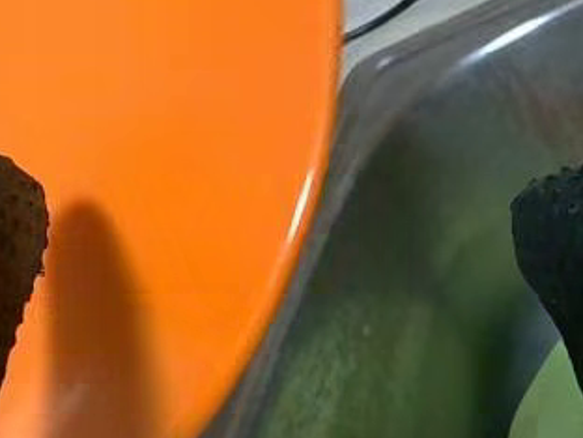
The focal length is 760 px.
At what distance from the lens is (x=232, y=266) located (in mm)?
100

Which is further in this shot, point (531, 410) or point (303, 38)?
point (531, 410)

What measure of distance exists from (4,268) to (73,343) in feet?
0.085

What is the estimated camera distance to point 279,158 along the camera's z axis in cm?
9.9

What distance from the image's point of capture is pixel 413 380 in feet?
1.136

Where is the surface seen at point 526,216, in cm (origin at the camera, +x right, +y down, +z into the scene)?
(3.1, -0.1, 10.4)

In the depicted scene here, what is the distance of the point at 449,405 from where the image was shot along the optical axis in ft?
1.188

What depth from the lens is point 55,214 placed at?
0.114 m

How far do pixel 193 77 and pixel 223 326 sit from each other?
0.119ft

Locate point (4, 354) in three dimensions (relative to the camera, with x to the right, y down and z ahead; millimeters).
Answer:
(-34, 16, 87)

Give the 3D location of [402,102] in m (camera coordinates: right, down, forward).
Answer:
(0.057, -0.062, 0.394)

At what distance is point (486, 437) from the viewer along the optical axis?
1.235 feet

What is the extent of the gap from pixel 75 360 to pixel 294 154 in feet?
0.142

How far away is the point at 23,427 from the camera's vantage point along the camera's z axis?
0.107 meters

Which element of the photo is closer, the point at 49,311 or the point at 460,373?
the point at 49,311

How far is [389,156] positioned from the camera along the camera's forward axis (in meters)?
0.378

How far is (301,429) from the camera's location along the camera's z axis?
283mm

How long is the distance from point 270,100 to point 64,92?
0.037 m

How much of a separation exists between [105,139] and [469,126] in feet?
0.993

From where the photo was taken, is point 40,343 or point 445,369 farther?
point 445,369

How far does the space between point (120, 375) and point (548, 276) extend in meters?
0.058
